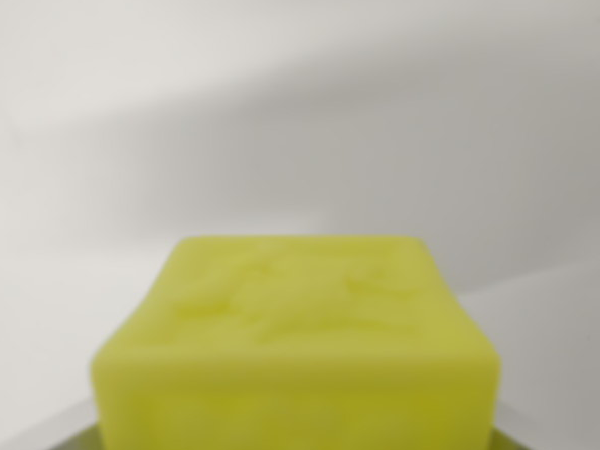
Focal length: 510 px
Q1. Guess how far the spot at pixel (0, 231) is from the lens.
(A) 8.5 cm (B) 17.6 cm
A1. B

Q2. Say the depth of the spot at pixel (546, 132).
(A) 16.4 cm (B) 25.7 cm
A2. A

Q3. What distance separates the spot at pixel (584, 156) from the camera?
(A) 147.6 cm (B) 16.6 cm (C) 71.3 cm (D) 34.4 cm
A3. B

